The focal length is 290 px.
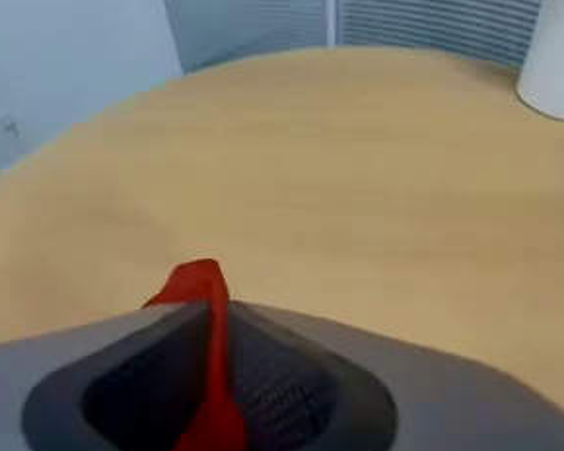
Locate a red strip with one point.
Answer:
(191, 436)

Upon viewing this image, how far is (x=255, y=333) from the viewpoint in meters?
0.10

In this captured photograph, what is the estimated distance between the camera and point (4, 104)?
3.206 feet

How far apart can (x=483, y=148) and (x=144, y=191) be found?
0.34 metres

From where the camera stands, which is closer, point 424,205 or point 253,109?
point 424,205

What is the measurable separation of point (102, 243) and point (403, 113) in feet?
1.10

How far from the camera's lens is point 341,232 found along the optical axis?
0.721ft

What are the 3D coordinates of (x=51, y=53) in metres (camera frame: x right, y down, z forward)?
(-1.138, -0.824, 0.999)

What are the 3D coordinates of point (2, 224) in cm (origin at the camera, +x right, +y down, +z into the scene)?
(-27.8, 1.4, 21.9)

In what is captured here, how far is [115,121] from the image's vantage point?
0.33 meters

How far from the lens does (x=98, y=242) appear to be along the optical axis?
0.697 feet

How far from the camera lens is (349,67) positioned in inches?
15.78

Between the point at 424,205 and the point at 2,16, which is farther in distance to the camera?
the point at 2,16

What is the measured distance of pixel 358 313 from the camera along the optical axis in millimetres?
182

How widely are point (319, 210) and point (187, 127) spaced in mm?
190

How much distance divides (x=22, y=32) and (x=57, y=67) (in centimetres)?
25.8

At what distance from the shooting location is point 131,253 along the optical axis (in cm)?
20.7

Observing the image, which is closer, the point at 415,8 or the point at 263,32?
the point at 415,8
